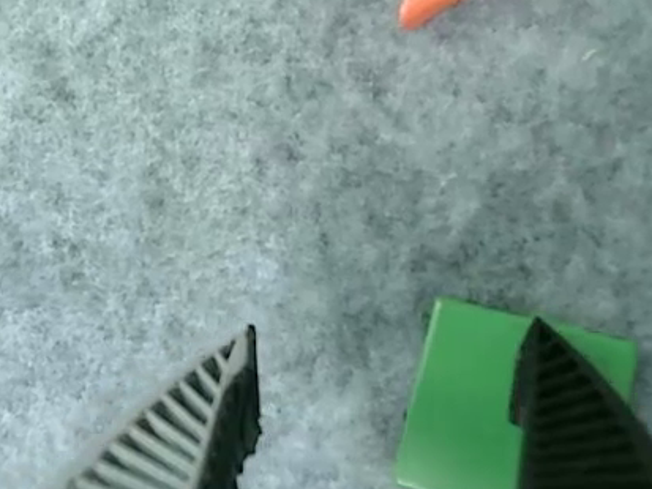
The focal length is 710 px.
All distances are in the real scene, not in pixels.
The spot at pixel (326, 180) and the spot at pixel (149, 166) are 0.038 m apart.
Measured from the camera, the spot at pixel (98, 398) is 0.153 m away.
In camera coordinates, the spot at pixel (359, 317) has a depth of 0.138 m.
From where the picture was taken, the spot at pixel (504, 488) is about 0.123 m away.
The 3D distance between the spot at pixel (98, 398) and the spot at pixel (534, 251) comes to 0.095 m.
